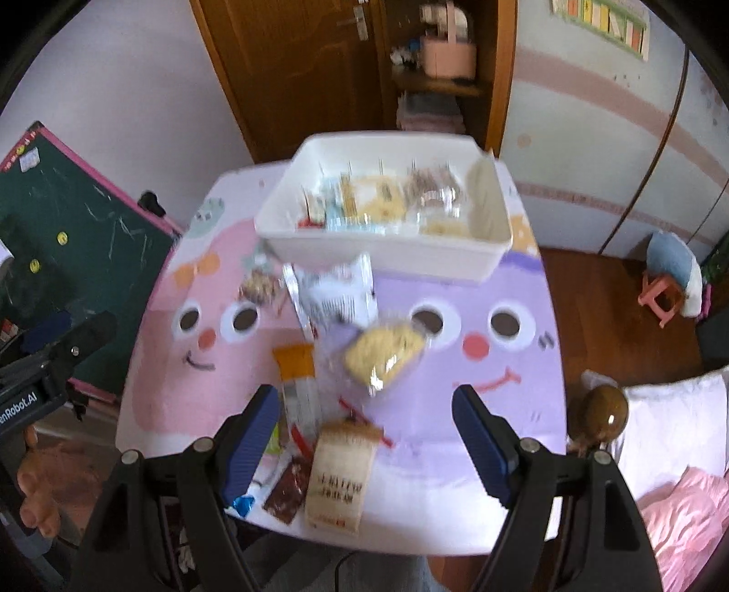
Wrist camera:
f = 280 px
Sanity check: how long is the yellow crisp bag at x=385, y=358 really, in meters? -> Roughly 0.094 m
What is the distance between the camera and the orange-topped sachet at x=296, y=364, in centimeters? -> Roughly 31.1 cm
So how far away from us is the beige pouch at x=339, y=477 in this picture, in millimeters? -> Roughly 239 mm
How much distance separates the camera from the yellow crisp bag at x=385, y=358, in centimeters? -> Roughly 28.8 cm
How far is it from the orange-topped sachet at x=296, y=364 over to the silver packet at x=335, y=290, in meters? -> Roughly 0.096 m
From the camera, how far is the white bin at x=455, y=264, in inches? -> Roughly 12.3 in
